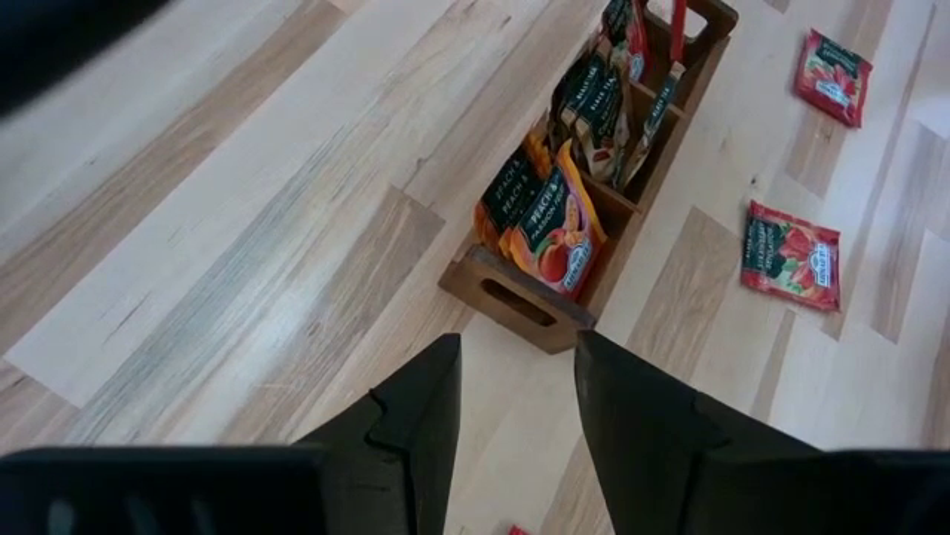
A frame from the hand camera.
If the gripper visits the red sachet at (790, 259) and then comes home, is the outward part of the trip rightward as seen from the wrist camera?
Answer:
yes
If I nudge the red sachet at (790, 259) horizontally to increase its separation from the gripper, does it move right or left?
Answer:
right
